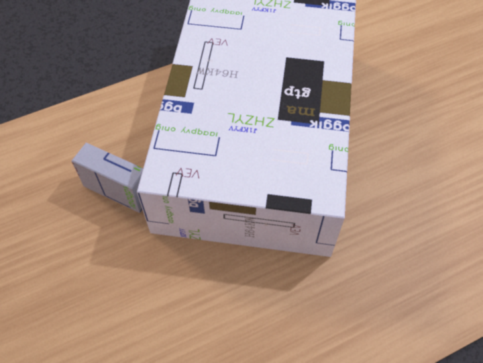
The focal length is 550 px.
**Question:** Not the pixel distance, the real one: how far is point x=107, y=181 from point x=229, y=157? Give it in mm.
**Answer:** 93 mm

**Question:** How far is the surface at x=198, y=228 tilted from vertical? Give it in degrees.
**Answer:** 0 deg

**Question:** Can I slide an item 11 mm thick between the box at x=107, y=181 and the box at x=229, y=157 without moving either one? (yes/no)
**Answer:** No

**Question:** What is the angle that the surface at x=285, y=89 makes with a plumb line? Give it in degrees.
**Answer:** 90 deg

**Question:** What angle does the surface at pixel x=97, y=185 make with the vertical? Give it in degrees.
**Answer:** 0 deg

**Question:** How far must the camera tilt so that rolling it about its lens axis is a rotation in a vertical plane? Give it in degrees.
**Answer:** 59 deg

